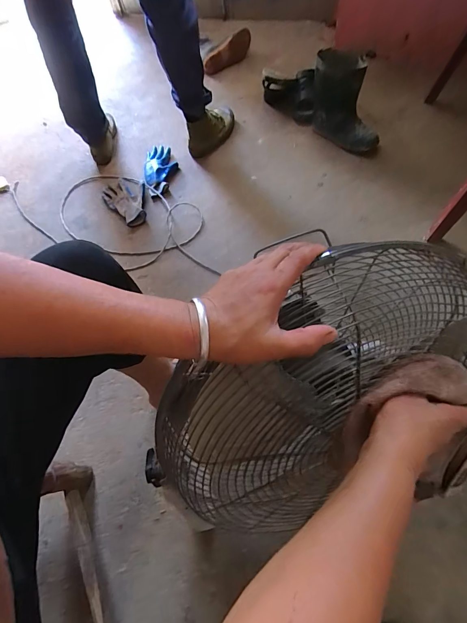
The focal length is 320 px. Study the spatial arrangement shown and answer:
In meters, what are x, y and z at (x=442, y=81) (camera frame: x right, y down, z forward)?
(0.718, -0.788, 1.112)

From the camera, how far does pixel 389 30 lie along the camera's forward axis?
1.30 meters

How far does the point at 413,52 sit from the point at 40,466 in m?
1.84

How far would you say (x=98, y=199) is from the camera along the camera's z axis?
3.563 ft

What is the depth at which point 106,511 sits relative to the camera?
699 millimetres

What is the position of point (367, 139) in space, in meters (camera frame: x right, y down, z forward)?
(0.453, -0.581, 1.097)

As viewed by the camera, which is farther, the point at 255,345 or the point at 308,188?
the point at 308,188

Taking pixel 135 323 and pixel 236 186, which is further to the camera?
pixel 236 186

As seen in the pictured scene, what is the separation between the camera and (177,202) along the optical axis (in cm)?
105.4

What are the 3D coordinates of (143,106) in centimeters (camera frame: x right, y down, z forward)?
(-37.0, -84.8, 133.9)

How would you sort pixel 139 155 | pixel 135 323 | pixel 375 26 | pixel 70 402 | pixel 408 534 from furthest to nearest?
pixel 375 26, pixel 139 155, pixel 408 534, pixel 70 402, pixel 135 323

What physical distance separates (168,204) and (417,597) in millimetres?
1140

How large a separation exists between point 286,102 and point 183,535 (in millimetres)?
1401

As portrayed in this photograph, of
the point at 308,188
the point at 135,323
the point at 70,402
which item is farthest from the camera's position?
the point at 308,188

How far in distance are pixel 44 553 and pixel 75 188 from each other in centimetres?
104.4

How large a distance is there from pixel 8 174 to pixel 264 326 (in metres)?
1.32

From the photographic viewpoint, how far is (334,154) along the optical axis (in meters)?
1.13

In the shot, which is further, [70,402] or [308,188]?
[308,188]

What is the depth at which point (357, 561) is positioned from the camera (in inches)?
8.35

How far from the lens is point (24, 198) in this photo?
1.12 m

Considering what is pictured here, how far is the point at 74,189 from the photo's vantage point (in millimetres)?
1122

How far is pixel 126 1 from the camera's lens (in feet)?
5.30

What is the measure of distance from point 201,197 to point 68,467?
836mm
